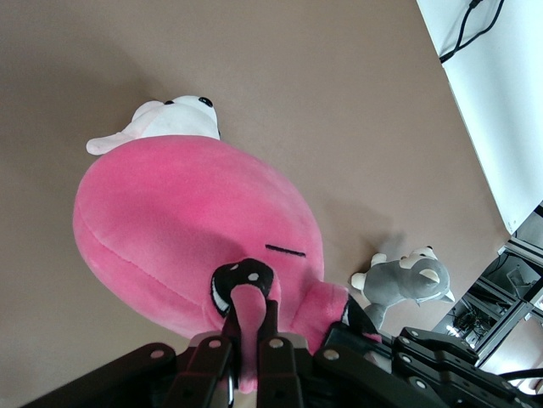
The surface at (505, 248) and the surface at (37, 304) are 1294 millimetres apart.
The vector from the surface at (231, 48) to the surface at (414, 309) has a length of 885 millimetres.
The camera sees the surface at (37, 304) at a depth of 483 millimetres.
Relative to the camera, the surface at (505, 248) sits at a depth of 1105 millimetres.
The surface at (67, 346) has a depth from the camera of 530 millimetres.
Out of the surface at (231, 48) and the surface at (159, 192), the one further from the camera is the surface at (231, 48).
